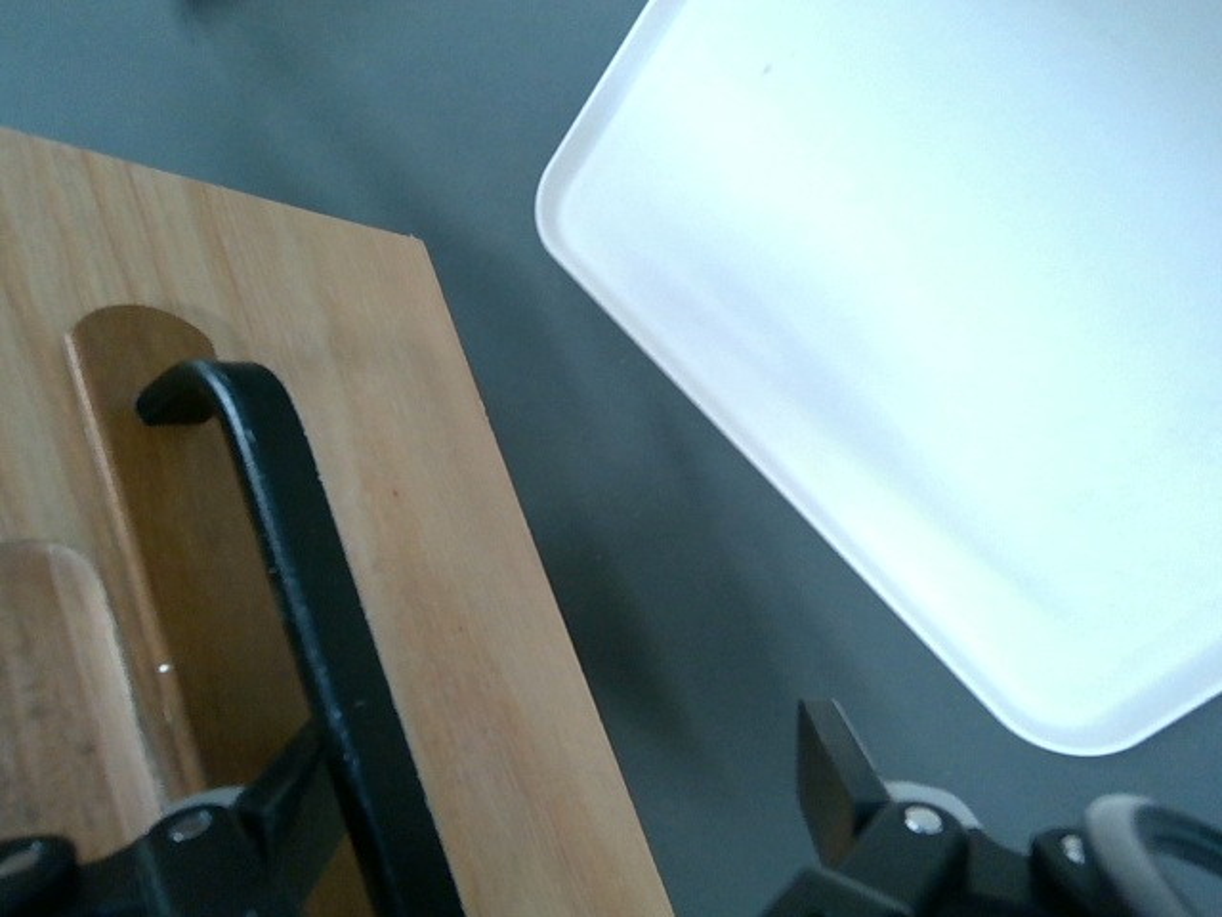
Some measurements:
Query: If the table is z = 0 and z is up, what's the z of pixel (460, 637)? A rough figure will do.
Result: 204 mm
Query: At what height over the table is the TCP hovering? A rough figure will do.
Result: 225 mm
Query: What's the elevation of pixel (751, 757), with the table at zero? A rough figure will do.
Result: 0 mm
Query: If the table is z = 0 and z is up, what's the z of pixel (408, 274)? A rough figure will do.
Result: 166 mm
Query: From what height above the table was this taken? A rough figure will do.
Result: 348 mm
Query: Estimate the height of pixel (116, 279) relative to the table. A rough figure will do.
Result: 256 mm
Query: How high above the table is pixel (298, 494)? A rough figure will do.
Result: 265 mm
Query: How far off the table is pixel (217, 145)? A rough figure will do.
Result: 0 mm
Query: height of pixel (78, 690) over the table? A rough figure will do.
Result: 287 mm
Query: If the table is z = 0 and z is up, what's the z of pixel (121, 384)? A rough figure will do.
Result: 265 mm
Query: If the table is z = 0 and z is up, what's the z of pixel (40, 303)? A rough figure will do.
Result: 273 mm
